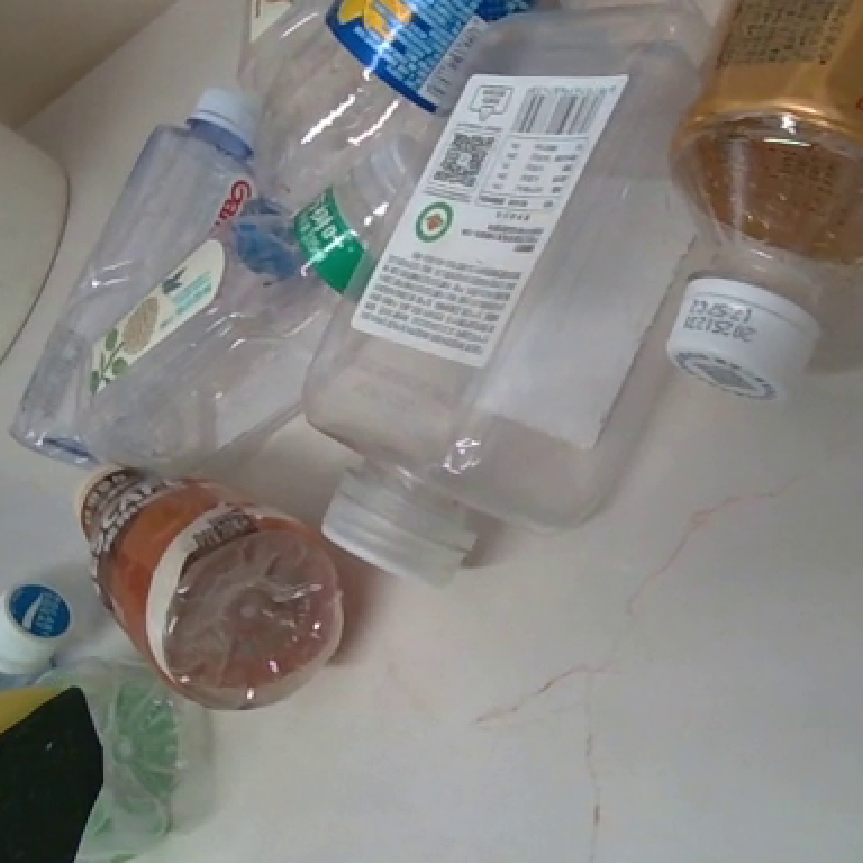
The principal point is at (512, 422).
**Question:** quick one: x, y, z of the white label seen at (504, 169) from the camera in centimetres? axes x right, y down, z forward.
**Answer:** (-0.2, -6.9, 24.1)

